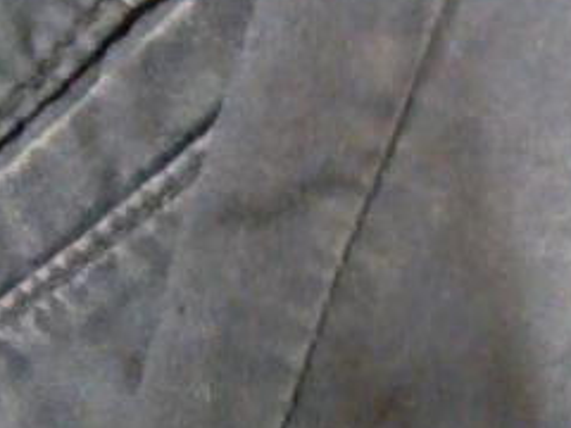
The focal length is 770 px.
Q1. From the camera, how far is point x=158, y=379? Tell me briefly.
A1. The estimated depth of point x=158, y=379 from the camera is 8.9 centimeters.

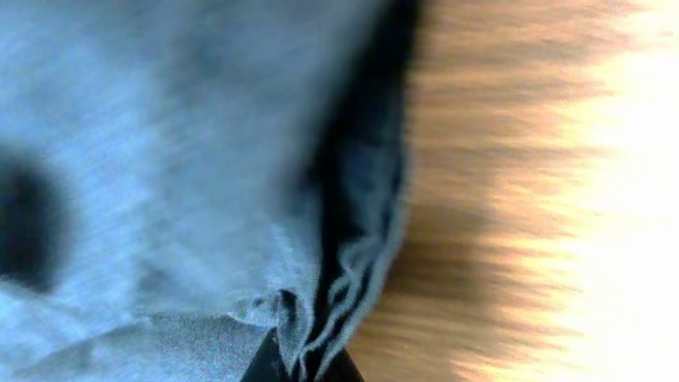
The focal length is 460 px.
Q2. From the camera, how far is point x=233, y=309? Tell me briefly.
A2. The estimated depth of point x=233, y=309 from the camera is 10.3 centimeters.

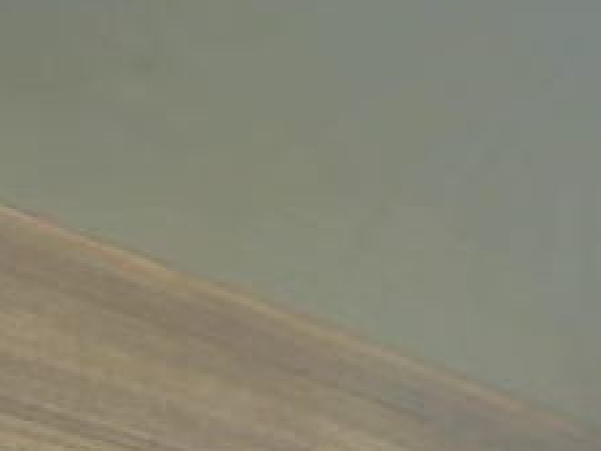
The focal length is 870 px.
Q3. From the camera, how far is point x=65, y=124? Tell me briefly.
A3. The estimated depth of point x=65, y=124 from the camera is 58.0 centimeters.

